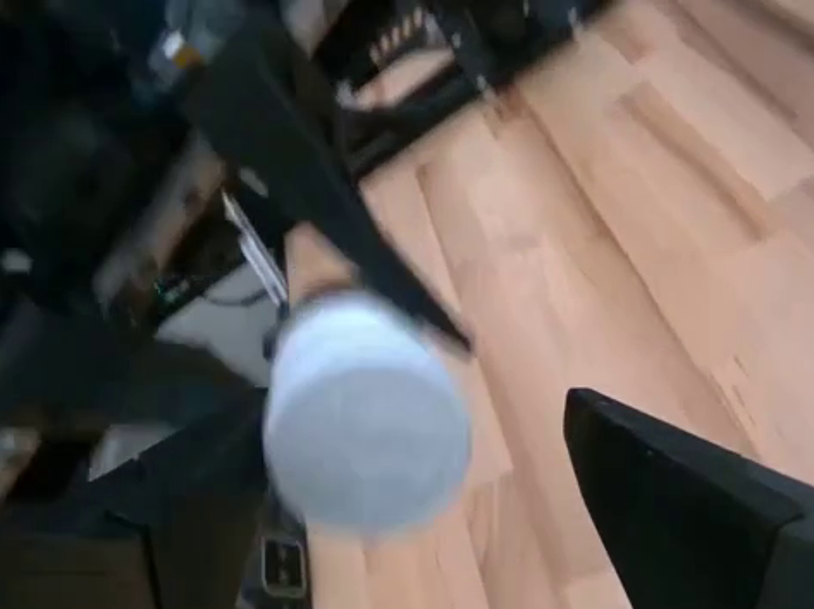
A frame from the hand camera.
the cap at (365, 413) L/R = left
